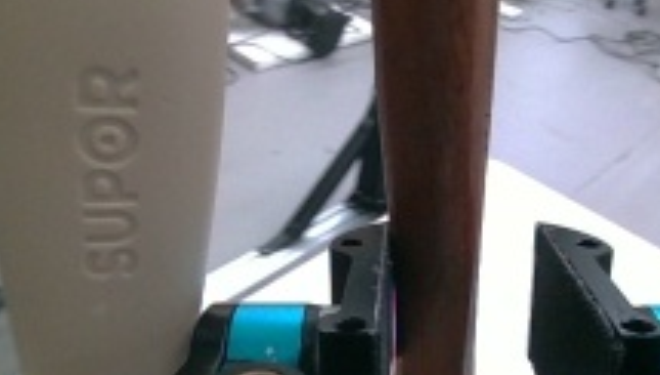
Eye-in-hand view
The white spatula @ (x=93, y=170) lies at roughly 7 cm from the camera.
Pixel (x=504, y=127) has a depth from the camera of 234 cm.
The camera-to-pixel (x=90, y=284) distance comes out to 7 cm.
